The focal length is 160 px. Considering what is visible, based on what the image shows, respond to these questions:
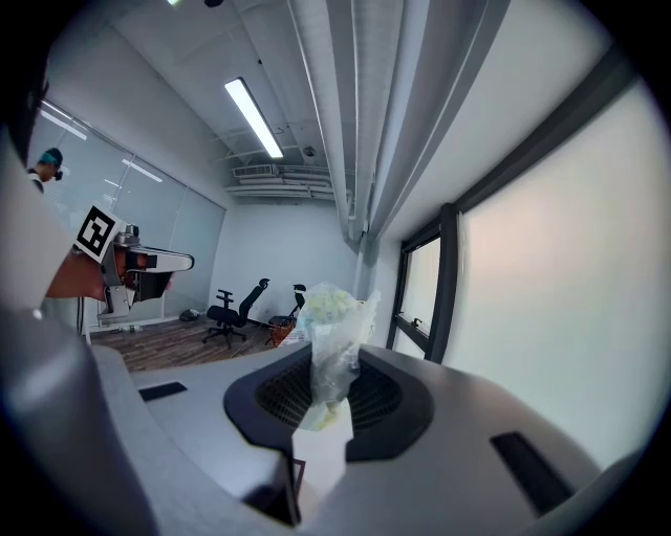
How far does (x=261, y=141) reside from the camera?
5.272 ft

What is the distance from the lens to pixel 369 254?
8.219 feet

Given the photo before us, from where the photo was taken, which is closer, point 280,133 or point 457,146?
point 457,146

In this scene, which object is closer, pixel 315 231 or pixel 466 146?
pixel 466 146

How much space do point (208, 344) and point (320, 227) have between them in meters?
2.717

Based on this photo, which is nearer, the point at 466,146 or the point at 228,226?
the point at 466,146

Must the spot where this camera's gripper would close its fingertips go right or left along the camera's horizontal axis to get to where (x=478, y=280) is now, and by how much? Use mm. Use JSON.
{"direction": "right", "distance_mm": 706}

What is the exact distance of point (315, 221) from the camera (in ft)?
9.982

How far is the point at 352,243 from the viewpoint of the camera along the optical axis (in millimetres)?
2935

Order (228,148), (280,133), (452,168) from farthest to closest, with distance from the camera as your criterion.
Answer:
(228,148), (280,133), (452,168)

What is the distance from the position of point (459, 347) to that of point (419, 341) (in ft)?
1.176

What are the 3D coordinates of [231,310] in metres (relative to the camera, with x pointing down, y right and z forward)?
(0.690, -1.680, 2.211)

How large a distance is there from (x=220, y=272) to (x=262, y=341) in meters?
1.843

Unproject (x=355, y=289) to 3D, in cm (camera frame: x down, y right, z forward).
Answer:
(33.2, 28.3, 232.8)

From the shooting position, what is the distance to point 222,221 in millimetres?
3031

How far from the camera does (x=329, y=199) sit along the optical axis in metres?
2.799

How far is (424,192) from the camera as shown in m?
0.759

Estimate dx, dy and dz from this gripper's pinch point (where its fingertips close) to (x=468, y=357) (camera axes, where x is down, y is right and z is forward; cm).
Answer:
(39.2, 65.1, 47.7)

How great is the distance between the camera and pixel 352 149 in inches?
83.87

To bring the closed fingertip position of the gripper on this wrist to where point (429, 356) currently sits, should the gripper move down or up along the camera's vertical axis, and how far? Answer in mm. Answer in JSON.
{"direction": "down", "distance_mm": 470}

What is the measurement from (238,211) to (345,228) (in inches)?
103.31

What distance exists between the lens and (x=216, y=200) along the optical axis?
2720 millimetres

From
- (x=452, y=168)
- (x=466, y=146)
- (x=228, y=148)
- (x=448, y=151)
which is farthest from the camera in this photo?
(x=228, y=148)

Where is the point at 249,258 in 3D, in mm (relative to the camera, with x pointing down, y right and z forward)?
(-188, -1813, 3033)

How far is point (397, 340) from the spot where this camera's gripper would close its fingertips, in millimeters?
1842

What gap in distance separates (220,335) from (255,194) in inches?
107.43

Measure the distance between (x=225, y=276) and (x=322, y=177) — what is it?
9.249 ft
